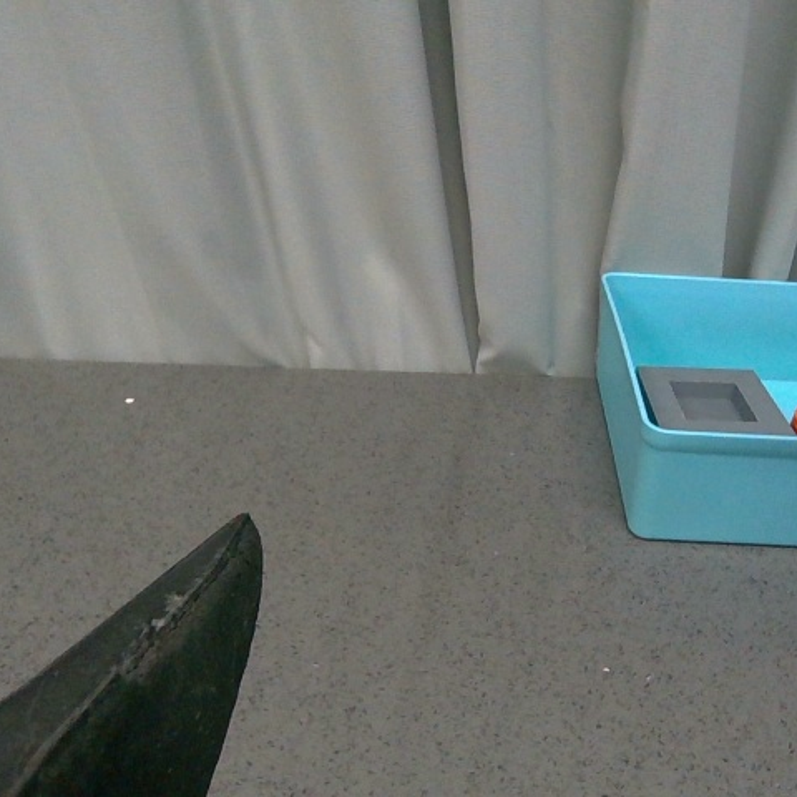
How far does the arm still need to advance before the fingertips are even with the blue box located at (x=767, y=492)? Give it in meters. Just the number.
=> 0.268
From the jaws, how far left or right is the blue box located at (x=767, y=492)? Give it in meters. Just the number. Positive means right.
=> 0.187
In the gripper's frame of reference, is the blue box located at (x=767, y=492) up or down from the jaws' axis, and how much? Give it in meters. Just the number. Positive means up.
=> -0.197
